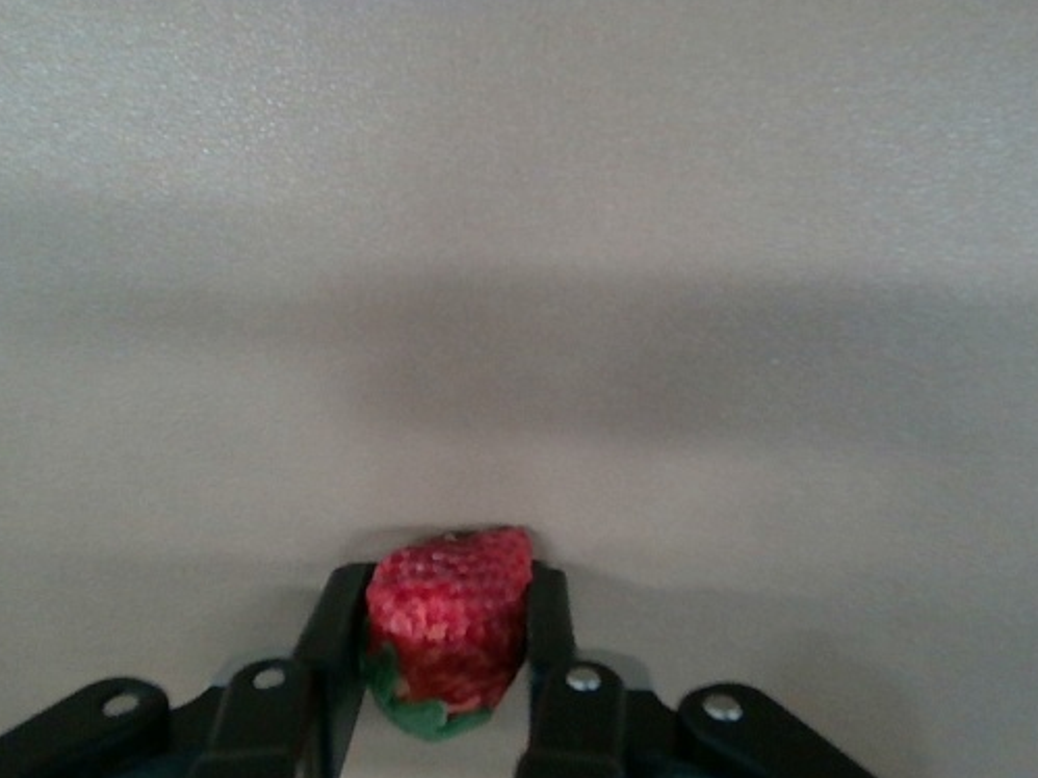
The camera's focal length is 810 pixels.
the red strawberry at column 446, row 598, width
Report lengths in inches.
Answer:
1 inch.
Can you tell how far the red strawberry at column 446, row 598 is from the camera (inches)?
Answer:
5 inches.
